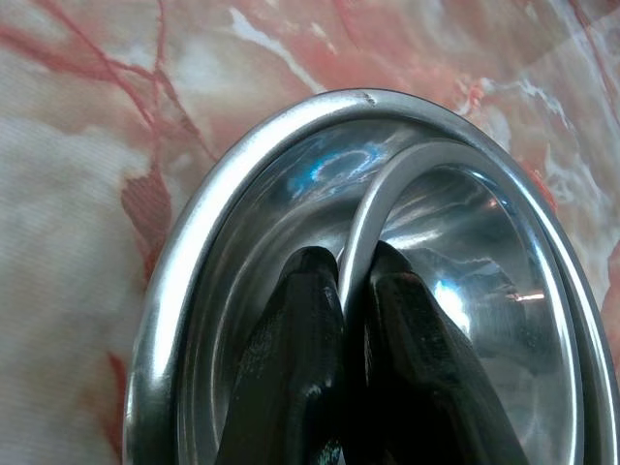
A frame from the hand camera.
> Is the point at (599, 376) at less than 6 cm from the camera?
No
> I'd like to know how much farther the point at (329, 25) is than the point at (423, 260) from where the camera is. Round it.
5 cm
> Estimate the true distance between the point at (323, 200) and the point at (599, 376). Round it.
12 cm
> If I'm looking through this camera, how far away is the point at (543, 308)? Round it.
15 cm
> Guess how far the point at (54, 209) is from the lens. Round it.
11 cm
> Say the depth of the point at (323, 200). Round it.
13 cm
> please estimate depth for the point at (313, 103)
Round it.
11 cm
